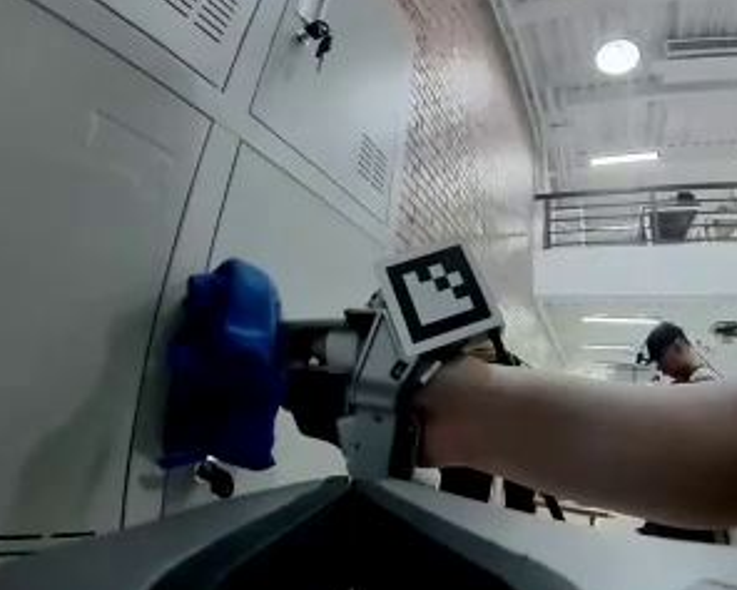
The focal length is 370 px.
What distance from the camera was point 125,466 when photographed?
0.212 metres

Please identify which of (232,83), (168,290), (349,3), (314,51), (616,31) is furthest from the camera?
(616,31)

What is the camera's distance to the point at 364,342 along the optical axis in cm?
23.4

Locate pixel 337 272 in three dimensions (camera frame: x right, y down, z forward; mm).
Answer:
(-35, -26, 425)

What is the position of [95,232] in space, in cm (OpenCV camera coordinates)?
(-17.0, -4.0, 20.1)

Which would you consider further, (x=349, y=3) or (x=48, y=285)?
(x=349, y=3)

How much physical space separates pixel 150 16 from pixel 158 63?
0.041 m

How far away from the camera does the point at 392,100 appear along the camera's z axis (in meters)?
0.564

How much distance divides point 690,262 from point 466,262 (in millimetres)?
5032

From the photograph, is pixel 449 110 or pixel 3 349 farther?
pixel 449 110

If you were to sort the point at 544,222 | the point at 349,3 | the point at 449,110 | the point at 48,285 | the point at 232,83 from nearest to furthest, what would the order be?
1. the point at 48,285
2. the point at 232,83
3. the point at 349,3
4. the point at 449,110
5. the point at 544,222

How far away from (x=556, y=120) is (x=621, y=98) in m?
0.876

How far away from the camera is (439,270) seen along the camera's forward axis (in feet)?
0.757

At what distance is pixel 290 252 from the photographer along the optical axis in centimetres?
35.5

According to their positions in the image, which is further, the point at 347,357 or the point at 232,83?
the point at 232,83

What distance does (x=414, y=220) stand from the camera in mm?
1707

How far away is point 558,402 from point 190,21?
0.393 m

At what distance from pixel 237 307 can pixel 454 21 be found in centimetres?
300.3

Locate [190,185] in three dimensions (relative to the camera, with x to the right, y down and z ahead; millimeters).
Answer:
(-134, -84, 262)

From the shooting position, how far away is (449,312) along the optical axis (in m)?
0.221

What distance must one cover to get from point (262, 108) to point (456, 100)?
231.8 cm

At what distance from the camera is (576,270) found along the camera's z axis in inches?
168.94

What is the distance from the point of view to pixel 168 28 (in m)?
0.235
